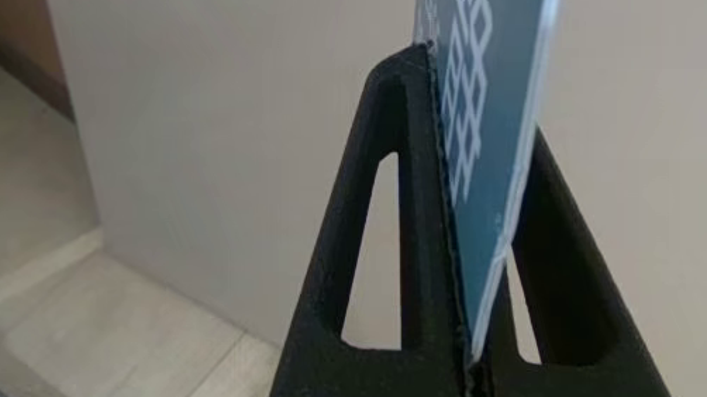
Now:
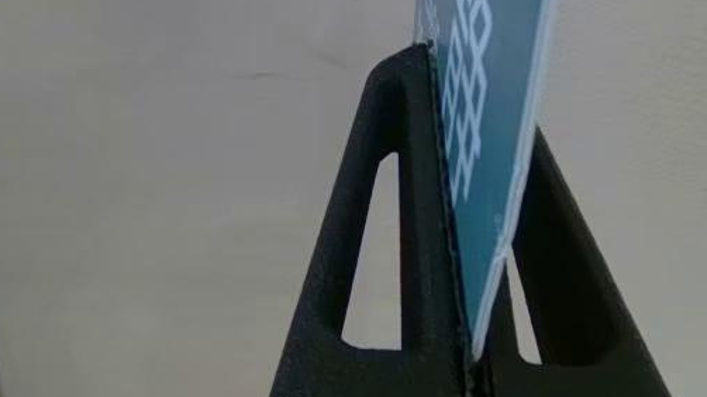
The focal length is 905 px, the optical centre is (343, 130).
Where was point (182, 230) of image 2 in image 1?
out of view
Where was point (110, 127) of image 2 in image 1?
out of view
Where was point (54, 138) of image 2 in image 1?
out of view
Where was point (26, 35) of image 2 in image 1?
out of view
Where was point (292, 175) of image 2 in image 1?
out of view
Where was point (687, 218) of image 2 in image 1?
out of view
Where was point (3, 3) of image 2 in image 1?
out of view
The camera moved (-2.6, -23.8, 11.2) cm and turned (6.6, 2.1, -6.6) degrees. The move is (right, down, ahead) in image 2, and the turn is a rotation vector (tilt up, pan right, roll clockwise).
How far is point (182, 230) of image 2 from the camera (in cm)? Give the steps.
Same point in image 1: out of view, so can't triangulate
Estimated depth: about 30.8 cm
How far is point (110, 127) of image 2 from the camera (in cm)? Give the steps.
Same point in image 1: out of view, so can't triangulate
Estimated depth: about 30.1 cm
